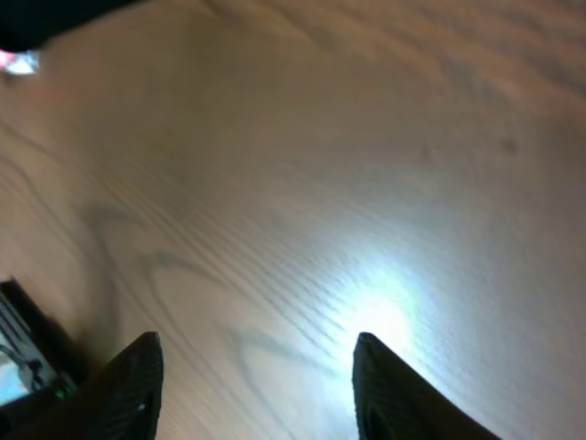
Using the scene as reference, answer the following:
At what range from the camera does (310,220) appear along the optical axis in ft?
0.85

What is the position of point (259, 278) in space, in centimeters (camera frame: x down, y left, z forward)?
(4.2, 2.5, 28.5)

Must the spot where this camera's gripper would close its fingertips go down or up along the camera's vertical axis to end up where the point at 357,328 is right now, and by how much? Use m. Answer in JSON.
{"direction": "down", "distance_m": 0.033}

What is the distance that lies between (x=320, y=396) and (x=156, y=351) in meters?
0.21

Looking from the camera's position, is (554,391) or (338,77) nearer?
(554,391)

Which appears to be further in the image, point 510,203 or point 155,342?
point 510,203

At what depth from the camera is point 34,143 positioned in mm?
434

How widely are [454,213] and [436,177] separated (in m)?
0.02

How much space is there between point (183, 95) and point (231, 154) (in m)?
0.07

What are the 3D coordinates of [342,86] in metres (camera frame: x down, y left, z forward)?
(-0.080, -0.029, 0.240)

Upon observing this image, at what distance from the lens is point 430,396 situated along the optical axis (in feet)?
0.22

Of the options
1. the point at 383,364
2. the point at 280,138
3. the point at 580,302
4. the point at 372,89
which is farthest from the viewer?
the point at 280,138

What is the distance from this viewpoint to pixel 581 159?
0.19m

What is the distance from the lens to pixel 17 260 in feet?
1.59

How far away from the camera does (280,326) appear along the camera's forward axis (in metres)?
0.28

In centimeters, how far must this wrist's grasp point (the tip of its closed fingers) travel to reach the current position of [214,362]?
24.3

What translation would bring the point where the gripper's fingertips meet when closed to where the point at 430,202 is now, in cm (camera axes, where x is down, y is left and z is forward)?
(-4.4, -8.2, 12.7)

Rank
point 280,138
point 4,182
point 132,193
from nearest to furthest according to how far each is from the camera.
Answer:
point 280,138 → point 132,193 → point 4,182

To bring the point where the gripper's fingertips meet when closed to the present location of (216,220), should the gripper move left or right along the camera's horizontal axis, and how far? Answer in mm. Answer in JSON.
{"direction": "left", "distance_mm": 50}

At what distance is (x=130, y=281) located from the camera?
36.5 centimetres

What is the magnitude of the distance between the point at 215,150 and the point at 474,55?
6.95 inches

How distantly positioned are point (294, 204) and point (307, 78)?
0.264ft

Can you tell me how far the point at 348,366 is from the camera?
256mm

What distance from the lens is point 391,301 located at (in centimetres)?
23.8

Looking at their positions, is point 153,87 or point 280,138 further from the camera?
point 153,87

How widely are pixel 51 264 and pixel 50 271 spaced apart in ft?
0.03

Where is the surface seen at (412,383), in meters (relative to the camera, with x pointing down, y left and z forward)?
(0.028, -0.020, 0.070)
